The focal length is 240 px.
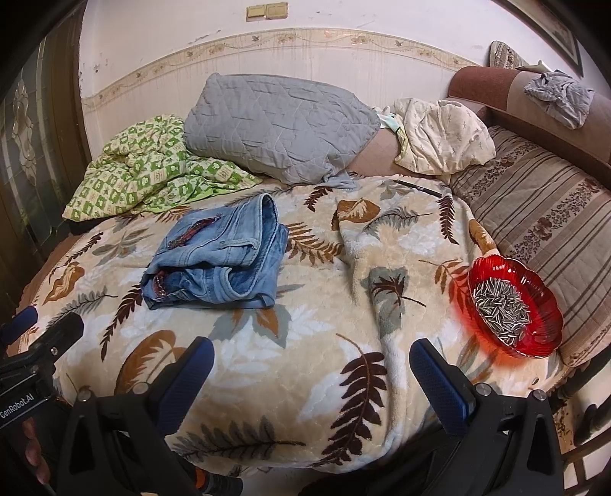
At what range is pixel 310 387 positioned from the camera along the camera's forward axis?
0.23 m

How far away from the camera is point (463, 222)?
0.48 m

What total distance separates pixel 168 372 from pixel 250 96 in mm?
769

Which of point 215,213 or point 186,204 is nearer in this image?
point 215,213

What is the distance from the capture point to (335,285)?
1.136ft

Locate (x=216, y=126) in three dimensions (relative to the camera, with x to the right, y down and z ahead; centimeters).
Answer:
(-27.9, -42.9, 56.9)

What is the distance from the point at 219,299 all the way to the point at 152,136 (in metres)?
0.70

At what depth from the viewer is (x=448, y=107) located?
52.5cm

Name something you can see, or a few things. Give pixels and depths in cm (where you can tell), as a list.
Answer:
- dark pen (418, 188): 61.8 cm
- cream cloth (443, 134): 58.3 cm
- leaf-patterned blanket (313, 313): 30.5 cm
- striped sofa (542, 214)

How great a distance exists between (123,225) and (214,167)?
31.5 cm

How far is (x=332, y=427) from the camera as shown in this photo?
0.20 metres

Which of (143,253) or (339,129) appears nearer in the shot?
(143,253)

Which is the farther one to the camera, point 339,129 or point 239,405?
point 339,129

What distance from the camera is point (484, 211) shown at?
0.47 meters

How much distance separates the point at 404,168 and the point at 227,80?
700 millimetres

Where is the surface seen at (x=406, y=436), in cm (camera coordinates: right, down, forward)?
(10.5, 18.2, 19.0)

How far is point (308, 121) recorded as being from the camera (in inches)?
21.88

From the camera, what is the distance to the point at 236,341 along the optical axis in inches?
10.66
